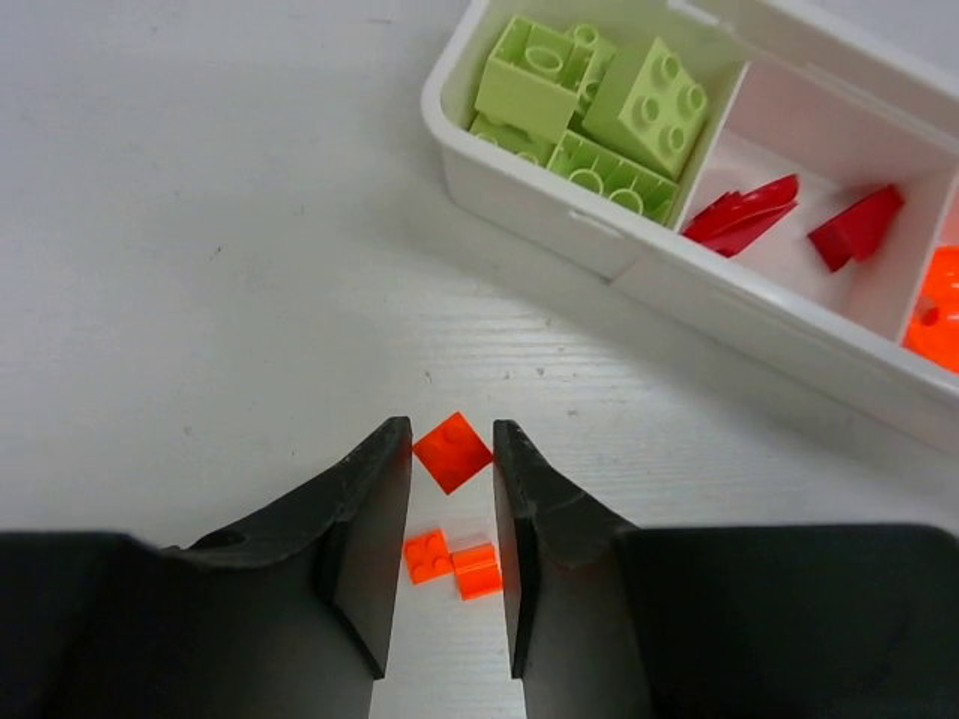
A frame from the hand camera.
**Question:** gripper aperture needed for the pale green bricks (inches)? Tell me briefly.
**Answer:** That'd be about 1.6 inches.

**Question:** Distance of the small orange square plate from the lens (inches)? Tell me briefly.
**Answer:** About 6.0 inches from the camera.

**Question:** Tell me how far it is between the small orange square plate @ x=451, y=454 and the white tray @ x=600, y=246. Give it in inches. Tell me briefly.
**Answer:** Looks like 3.7 inches.

